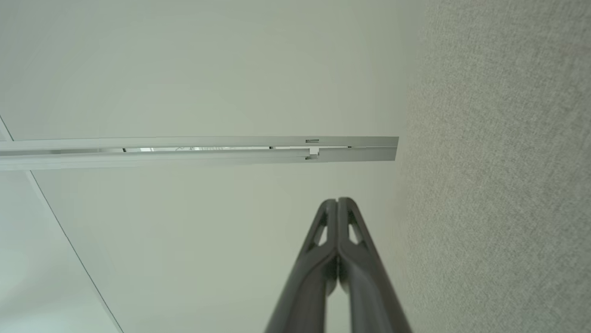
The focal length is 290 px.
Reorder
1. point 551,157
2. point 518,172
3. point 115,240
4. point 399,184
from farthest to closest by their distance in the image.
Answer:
point 115,240, point 399,184, point 518,172, point 551,157

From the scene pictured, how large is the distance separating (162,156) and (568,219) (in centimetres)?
82.1

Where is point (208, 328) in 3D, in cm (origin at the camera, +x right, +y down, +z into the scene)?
(-34.1, 63.4, 114.9)

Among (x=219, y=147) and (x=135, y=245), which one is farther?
(x=135, y=245)

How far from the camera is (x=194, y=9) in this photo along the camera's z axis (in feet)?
2.127

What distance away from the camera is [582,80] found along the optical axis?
0.407 ft

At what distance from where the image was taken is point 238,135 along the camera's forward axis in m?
0.784

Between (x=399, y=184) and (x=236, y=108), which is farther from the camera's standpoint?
(x=236, y=108)

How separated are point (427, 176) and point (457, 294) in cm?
11.8

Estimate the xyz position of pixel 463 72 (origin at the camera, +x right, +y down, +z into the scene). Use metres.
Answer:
(0.139, -0.078, 0.235)

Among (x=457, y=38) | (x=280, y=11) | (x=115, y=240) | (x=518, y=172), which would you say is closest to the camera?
(x=518, y=172)

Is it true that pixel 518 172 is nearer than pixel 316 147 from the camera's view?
Yes

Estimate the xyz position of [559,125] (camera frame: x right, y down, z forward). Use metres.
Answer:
(0.135, -0.022, 0.136)

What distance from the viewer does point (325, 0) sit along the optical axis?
62.5 centimetres

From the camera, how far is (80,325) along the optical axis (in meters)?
1.112

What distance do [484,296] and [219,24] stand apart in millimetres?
681

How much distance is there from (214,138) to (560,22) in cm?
73.5

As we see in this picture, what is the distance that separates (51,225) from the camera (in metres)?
0.887

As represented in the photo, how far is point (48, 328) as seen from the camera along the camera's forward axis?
1120 millimetres

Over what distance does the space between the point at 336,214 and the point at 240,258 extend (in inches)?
37.25

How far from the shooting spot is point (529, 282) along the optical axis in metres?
0.152

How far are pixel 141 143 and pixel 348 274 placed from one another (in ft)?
2.707

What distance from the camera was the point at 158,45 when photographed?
2.247 feet
